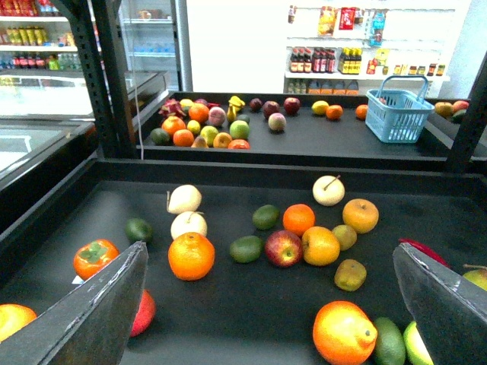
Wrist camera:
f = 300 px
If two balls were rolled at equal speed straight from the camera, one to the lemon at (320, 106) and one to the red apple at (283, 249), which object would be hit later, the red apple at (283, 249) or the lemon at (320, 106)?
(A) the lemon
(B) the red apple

A

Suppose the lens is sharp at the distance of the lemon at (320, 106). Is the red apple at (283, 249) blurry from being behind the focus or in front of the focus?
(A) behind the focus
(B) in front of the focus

B

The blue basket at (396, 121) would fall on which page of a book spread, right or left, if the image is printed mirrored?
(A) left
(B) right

A

